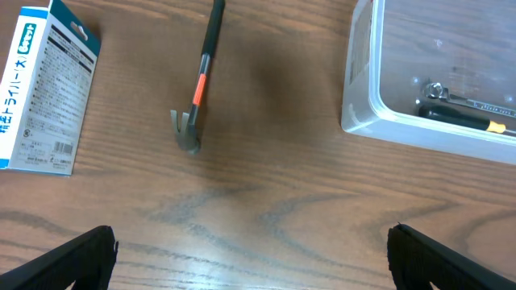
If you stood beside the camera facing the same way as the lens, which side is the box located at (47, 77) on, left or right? left
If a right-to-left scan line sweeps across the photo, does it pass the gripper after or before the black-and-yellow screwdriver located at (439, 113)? after
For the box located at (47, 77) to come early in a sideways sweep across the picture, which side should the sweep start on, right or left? left
